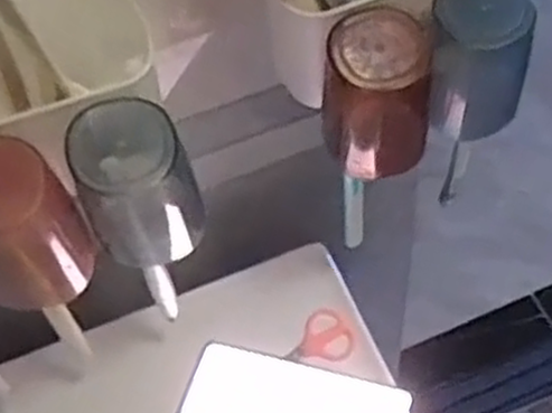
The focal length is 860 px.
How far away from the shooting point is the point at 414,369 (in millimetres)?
1396

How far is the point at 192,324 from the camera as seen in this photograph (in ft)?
2.14

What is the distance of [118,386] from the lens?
646 mm

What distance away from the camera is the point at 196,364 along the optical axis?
2.089 ft

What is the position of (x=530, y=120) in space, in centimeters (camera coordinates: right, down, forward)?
(50.1, -16.9, 167.7)

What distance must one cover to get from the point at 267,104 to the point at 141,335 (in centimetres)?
19.6

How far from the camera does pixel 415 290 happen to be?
1544 millimetres

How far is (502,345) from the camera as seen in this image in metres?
1.44

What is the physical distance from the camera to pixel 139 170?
1.507 ft

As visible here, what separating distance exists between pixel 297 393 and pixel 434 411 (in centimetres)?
81.8

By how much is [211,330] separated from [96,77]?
0.704 feet

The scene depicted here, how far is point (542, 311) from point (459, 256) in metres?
0.18

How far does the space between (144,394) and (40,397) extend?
74 mm

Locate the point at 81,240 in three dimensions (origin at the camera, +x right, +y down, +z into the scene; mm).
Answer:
(-105, 19, 482)

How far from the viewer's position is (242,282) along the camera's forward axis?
673mm

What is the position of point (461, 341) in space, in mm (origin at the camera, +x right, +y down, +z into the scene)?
(315, 230, 1425)

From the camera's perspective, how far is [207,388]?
2.042 ft
